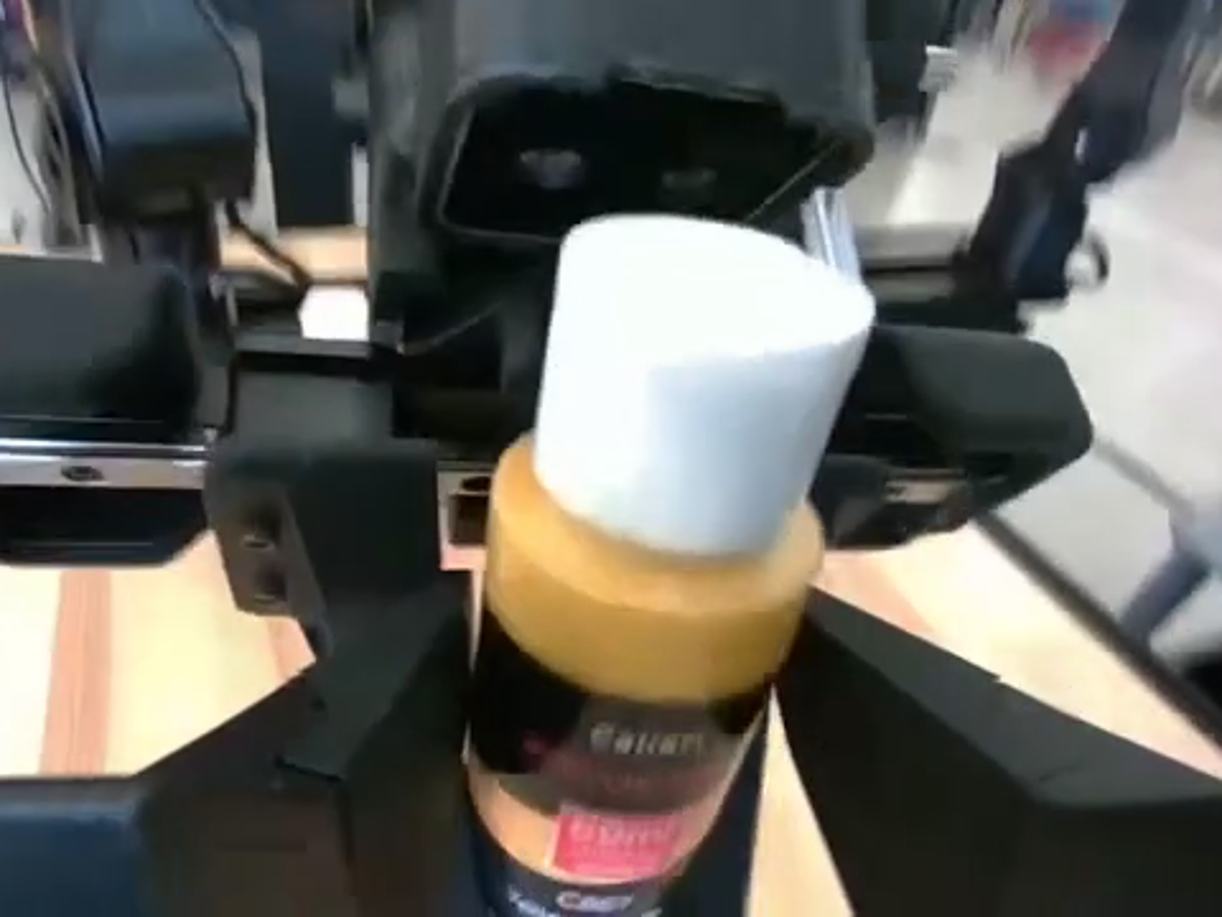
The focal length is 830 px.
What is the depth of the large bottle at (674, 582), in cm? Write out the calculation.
True size: about 3.1 cm
Opposite edges: (488, 543), (800, 609)
Apparent size = sqrt((800 - 488)^2 + (609 - 543)^2) = 319 px
Depth = focal length * true size / apparent size = 830 * 3.1 / 319 = 8.1 cm
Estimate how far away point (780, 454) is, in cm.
7.2
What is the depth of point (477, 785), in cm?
9.7
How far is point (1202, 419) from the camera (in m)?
2.231
